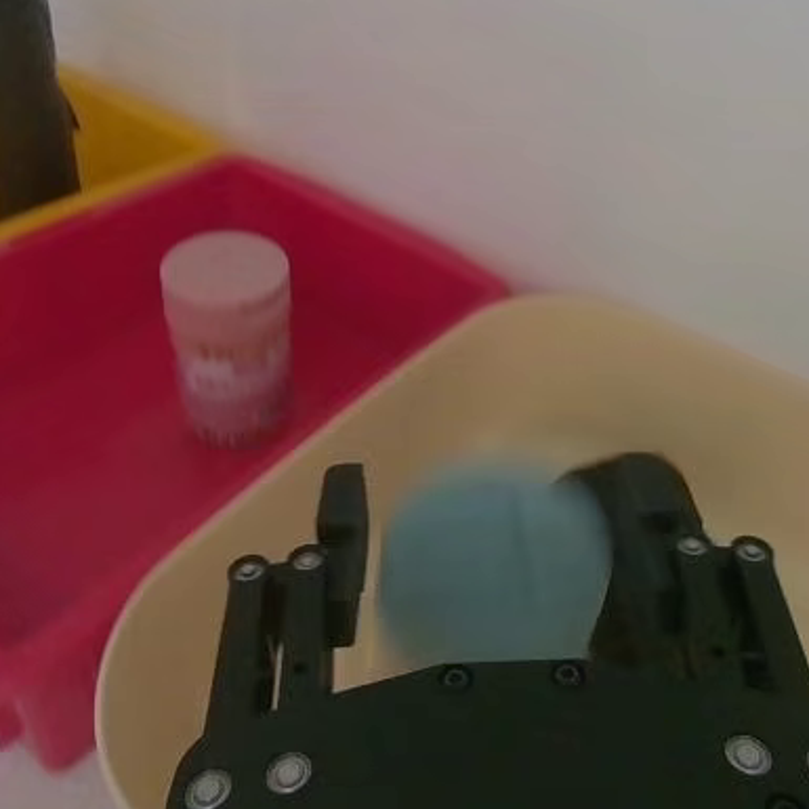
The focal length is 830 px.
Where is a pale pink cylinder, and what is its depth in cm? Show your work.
Position in the image: (225, 278)
Endpoints: (224, 232), (224, 444)
Size in the image = 444 - 232 = 212 px
Actual size ≈ 8.8 cm
Distance = focal length * actual size / size in the image = 830 * 8.8 / 212 = 34.5 cm
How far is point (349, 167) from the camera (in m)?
0.413
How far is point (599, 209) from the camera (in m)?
0.344
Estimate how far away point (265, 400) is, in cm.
34.3
